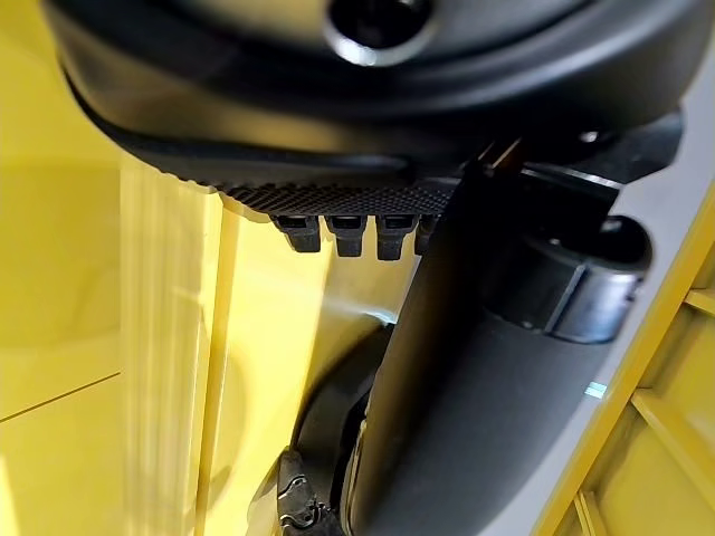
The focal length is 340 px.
1. Quick one: how much further out is the spot at pixel (228,478) than the spot at pixel (188,398), in centimeters?
5 centimetres
2. Estimate, in the real 3D scene, the distance from the spot at pixel (536,388) to the spot at pixel (430,471).
(A) 1 centimetre
(B) 5 centimetres
(C) 2 centimetres
(D) 3 centimetres
D
3. which is nearer, the spot at pixel (181,265) or the spot at pixel (536,388)
(A) the spot at pixel (181,265)
(B) the spot at pixel (536,388)
B
4. What distance separates the spot at pixel (248,220) from the camera?
(A) 29 centimetres
(B) 59 centimetres
(C) 121 centimetres
(D) 14 centimetres
D
5. From where this photo was taken, how far away is the spot at pixel (267,354)?
(A) 5 centimetres
(B) 10 centimetres
(C) 39 centimetres
(D) 20 centimetres
D
6. Give me the range from the camera to the spot at pixel (430,471).
(A) 8 centimetres
(B) 5 centimetres
A
7. How distant is the spot at pixel (248,220) from the spot at pixel (267,354)?
(A) 6 centimetres
(B) 9 centimetres
(C) 3 centimetres
(D) 4 centimetres
B
